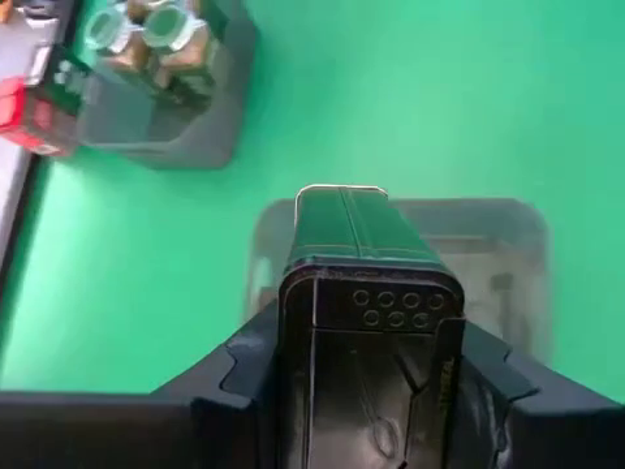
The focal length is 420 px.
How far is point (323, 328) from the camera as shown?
0.075m

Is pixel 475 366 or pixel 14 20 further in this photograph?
pixel 14 20

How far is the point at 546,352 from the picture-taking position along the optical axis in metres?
0.309

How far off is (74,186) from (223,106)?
23.9 cm

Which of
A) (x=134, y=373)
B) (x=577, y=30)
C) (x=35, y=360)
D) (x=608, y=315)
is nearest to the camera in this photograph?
(x=608, y=315)

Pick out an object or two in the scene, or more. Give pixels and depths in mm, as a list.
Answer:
- dark tin [362,306]: 74 mm

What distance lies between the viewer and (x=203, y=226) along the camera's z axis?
43.0cm

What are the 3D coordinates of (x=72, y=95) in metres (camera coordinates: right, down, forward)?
(-0.282, -0.163, 0.483)

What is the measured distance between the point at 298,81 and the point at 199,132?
0.397 feet

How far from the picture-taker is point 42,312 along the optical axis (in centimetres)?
47.6

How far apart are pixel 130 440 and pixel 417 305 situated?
51 millimetres

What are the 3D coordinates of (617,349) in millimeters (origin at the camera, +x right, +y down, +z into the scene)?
(211, 80, 296)

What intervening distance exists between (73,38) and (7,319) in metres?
0.383

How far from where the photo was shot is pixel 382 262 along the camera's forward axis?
0.076 metres

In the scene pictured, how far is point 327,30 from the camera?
17.07 inches

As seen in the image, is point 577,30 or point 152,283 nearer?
point 577,30

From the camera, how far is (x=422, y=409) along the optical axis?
0.250 ft

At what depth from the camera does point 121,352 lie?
42.8 cm
